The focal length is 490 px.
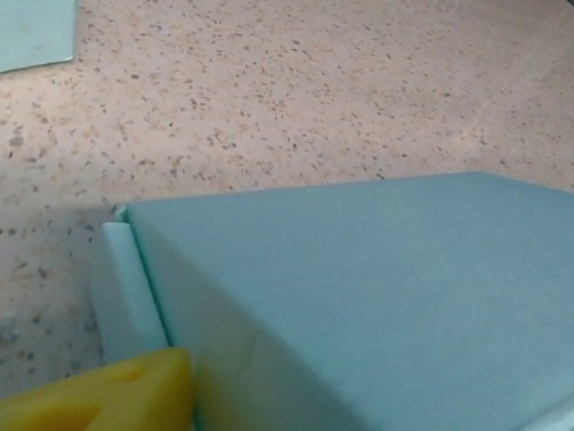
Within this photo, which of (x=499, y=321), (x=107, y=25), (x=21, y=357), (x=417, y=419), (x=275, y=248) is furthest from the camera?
(x=107, y=25)

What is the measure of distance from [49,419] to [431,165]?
0.744ft

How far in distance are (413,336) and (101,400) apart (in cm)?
4.8

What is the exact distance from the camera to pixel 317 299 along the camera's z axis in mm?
83

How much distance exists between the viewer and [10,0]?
16.8 centimetres

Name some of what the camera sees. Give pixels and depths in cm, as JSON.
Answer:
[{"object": "box", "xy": [428, 326], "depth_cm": 7.8}]

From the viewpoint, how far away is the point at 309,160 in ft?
0.735

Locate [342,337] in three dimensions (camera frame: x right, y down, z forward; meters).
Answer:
(0.008, 0.018, 0.073)

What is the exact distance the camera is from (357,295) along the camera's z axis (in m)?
0.086

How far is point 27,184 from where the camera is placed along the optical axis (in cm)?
16.3

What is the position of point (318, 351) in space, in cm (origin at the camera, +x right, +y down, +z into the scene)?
(0.4, 1.9, 6.9)

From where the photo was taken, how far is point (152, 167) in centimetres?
18.7

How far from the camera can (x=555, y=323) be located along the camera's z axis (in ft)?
0.267

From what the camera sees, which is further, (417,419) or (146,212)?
(146,212)

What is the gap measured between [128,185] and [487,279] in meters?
0.128

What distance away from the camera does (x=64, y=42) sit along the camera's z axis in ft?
0.640

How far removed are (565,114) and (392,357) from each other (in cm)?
38.6

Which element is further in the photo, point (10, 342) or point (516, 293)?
point (10, 342)
